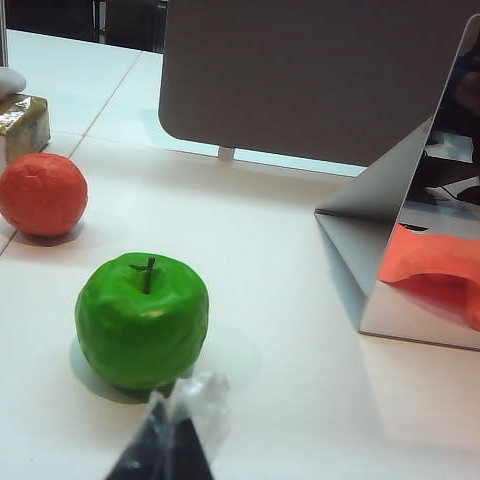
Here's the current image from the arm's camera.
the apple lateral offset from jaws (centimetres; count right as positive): -3.0
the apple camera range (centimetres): 24.4
